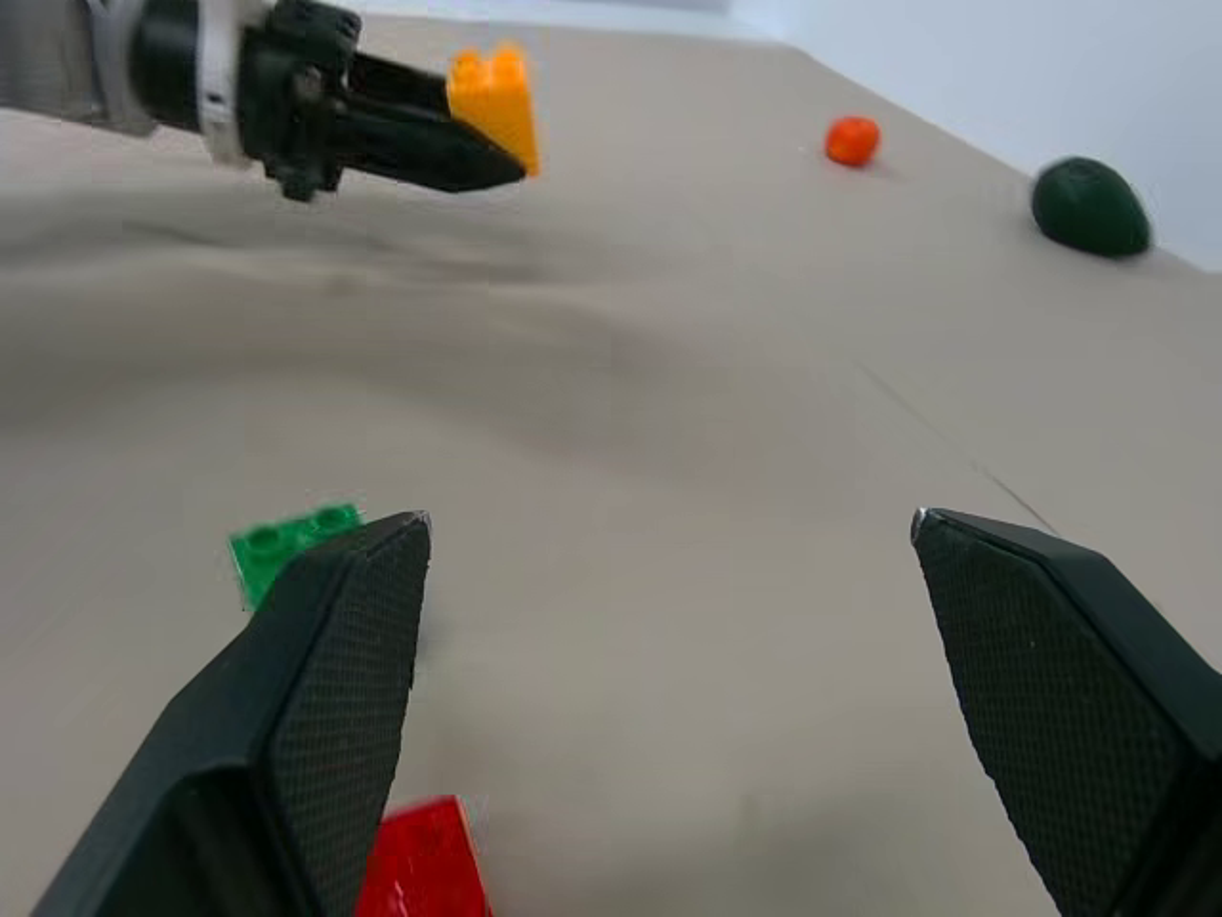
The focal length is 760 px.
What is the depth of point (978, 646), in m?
0.086
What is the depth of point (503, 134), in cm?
29.5
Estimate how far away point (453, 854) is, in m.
0.134
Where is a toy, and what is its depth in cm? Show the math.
Location: (854, 134)
Edges: (830, 133), (875, 148)
Span in the image = sqrt((875 - 830)^2 + (148 - 133)^2) = 47 px
Real span ≈ 3.7 cm
Distance from the camera = focal length * real span / span in the image = 760 * 3.7 / 47 = 59.8 cm
